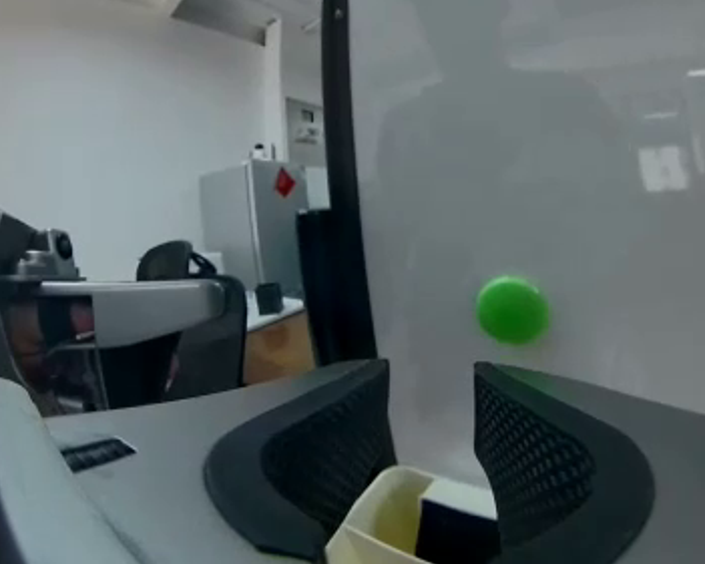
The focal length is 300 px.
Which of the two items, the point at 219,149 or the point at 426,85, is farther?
the point at 219,149

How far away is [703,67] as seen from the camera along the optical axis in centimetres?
4.4

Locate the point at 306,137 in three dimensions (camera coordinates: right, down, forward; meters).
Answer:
(-0.496, -1.359, 2.758)

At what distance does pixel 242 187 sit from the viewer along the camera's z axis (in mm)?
2011

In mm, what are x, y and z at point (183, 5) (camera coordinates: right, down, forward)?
(-1679, -2252, 1933)

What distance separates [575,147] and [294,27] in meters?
3.487

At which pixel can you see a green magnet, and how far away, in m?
[515,310], 0.117 m

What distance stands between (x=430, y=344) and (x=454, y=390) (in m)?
0.028

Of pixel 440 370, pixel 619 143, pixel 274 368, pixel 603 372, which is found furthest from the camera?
pixel 274 368

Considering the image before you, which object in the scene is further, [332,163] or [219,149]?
[219,149]

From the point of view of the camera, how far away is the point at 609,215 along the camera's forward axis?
88 millimetres

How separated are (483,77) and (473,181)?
4.9 cm

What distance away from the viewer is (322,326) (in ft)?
0.578

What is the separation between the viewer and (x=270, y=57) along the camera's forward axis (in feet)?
8.170

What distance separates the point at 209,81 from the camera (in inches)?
88.94

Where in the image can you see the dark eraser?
[456, 530]

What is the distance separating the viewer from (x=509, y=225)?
11.5 cm

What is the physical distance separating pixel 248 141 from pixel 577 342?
2993mm

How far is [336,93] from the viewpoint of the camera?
0.480ft
